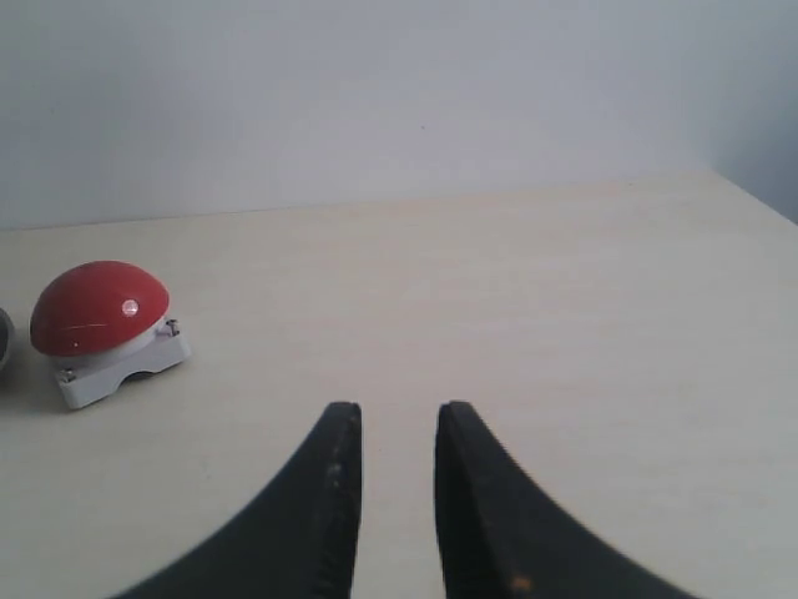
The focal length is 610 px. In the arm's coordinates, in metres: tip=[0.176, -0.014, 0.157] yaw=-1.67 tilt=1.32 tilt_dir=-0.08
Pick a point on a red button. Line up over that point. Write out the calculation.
Red button: pixel (97, 307)
Where the gripper would land: below the image
Gap right in the image ≈ -0.208 m
Gap up in the image ≈ 0.248 m
Image right, in the arm's axes = (cos(yaw), sin(yaw)) = (cos(-1.67), sin(-1.67)) = (-0.099, -0.995)
Image up, in the arm's axes = (-sin(yaw), cos(yaw)) = (0.995, -0.099)
Move = gap right · image right + gap up · image up = -0.208 · (-0.099, -0.995) + 0.248 · (0.995, -0.099) = (0.267, 0.182) m
Target = tip + move = (0.176, -0.014) + (0.267, 0.182) = (0.443, 0.168) m
Distance to move = √(0.267² + 0.182²) = 0.323 m
Lined up already (within 0.02 m)? 0.323 ≥ 0.02, so no
